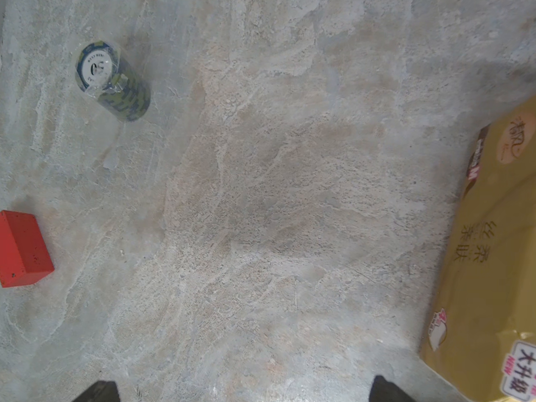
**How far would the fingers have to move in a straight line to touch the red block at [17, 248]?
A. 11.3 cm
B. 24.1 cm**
B. 24.1 cm

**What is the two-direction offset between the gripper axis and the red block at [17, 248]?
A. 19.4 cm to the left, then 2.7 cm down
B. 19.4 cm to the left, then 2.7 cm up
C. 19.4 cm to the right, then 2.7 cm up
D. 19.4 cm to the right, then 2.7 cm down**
A. 19.4 cm to the left, then 2.7 cm down

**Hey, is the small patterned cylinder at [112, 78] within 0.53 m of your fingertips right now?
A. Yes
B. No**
A. Yes

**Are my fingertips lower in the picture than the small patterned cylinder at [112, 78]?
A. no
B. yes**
B. yes

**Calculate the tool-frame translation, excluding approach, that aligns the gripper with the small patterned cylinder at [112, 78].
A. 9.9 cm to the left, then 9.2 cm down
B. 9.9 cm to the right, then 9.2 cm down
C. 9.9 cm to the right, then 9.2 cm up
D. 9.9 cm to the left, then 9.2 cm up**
D. 9.9 cm to the left, then 9.2 cm up

